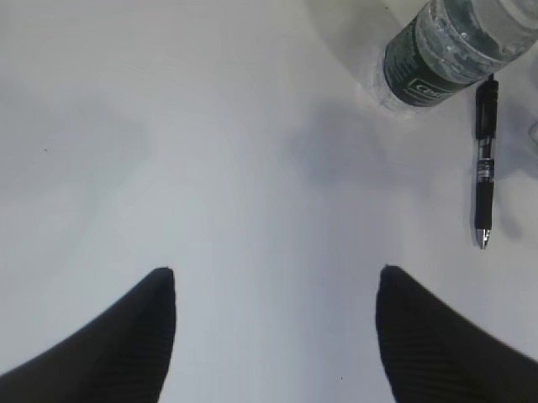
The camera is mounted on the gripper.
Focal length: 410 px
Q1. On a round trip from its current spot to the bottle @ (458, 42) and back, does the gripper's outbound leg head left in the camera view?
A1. no

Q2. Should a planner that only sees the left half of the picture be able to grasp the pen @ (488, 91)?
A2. no

